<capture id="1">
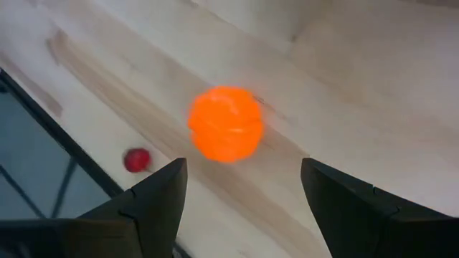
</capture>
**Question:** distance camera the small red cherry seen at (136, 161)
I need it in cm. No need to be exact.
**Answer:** 20 centimetres from the camera.

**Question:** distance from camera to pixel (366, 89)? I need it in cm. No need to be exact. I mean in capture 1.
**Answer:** Pixel (366, 89) sits about 14 centimetres away.

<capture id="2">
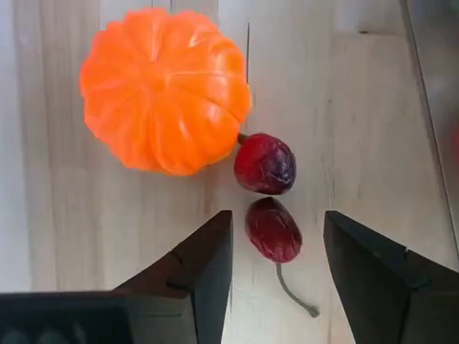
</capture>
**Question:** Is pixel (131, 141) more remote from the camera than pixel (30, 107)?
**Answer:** Nope

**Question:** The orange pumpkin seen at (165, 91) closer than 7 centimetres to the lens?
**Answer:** Nope

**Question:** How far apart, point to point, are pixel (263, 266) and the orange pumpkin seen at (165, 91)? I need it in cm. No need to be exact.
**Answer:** About 8 centimetres.

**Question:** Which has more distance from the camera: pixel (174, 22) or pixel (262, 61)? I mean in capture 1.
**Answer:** pixel (174, 22)

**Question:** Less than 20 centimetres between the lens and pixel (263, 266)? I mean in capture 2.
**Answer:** Yep

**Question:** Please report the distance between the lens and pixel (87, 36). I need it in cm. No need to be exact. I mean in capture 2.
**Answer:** Looks like 12 centimetres.

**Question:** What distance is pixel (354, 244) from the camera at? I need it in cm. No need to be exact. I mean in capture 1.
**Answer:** About 7 centimetres.

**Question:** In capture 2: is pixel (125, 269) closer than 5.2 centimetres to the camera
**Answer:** Nope

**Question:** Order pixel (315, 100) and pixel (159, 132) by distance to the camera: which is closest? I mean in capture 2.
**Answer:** Closer: pixel (159, 132)

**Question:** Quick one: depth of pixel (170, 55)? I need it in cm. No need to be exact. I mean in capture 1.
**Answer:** I'd estimate 20 centimetres.

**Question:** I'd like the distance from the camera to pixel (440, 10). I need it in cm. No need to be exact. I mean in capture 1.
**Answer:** 12 centimetres.

